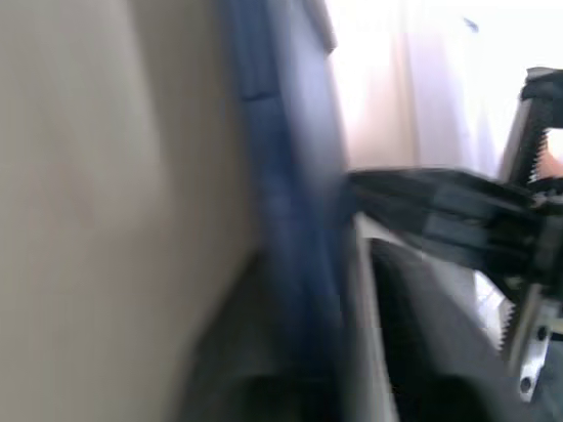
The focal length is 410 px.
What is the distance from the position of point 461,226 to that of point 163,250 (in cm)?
9.5

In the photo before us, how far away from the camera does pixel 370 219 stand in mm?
135

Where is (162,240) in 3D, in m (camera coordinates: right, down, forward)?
(-0.024, 0.006, 0.081)

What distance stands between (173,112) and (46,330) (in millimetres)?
47

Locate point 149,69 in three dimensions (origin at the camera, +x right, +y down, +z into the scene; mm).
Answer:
(-27, -29, 84)

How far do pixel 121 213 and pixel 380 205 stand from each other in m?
0.080

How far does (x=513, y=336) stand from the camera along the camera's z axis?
0.435ft

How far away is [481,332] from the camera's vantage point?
6.4cm

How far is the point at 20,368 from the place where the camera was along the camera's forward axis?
66 mm

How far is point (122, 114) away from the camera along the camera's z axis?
80 millimetres

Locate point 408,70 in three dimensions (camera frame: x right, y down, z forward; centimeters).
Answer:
(5.9, -6.6, 18.7)

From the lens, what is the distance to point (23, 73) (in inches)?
2.73

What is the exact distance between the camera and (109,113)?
0.079 m

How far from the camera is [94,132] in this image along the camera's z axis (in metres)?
0.077

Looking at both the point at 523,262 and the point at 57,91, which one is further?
the point at 523,262

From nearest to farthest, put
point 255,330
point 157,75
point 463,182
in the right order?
point 255,330 < point 157,75 < point 463,182

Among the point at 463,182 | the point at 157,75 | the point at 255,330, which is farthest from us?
the point at 463,182

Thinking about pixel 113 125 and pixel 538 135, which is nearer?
pixel 113 125

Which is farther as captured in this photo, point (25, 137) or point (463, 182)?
point (463, 182)

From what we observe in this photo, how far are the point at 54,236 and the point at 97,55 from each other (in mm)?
35

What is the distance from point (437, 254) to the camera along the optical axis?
132mm

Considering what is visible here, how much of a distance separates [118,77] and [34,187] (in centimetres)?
2.7
